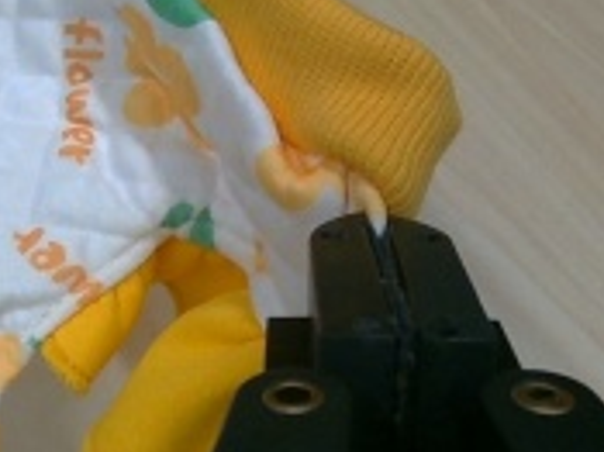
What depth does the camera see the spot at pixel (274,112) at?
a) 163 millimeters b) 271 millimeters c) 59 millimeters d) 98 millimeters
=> d) 98 millimeters
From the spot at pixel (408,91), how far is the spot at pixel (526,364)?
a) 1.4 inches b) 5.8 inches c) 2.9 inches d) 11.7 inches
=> b) 5.8 inches
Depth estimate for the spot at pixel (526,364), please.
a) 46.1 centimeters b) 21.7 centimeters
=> b) 21.7 centimeters
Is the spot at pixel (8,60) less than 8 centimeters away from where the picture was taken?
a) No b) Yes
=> a) No
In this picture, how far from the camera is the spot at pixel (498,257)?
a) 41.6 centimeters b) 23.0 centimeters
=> b) 23.0 centimeters
